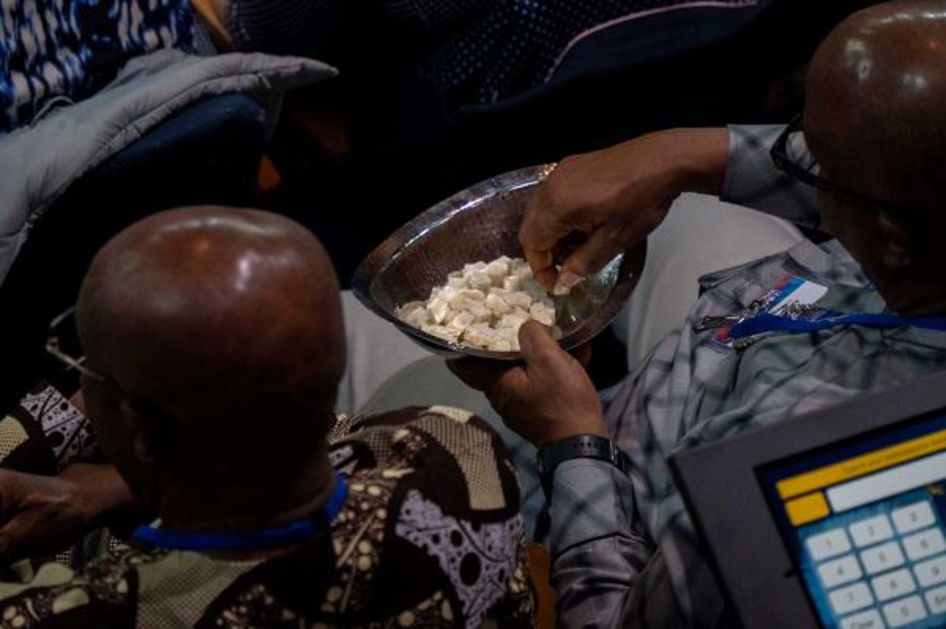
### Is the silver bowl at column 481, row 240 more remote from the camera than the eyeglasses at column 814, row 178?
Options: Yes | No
Yes

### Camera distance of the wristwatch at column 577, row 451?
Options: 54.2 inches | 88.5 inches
54.2 inches

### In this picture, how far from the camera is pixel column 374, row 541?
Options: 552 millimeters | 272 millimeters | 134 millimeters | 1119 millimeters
1119 millimeters

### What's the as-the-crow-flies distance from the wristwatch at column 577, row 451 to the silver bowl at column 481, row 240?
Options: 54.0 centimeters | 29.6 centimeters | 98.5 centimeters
29.6 centimeters

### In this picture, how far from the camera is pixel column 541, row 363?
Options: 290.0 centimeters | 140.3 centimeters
140.3 centimeters

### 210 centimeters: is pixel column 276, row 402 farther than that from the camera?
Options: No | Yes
No

